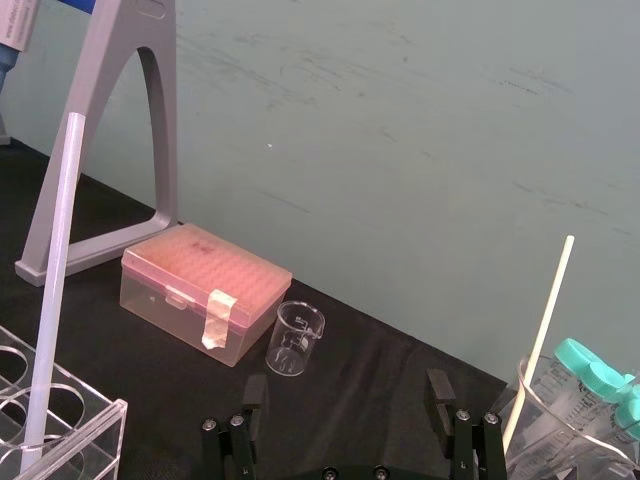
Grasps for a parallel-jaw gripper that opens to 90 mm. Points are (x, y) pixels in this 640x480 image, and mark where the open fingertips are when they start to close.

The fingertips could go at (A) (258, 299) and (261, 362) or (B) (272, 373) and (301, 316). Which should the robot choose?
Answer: B

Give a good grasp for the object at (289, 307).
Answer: [[261, 368], [333, 339]]

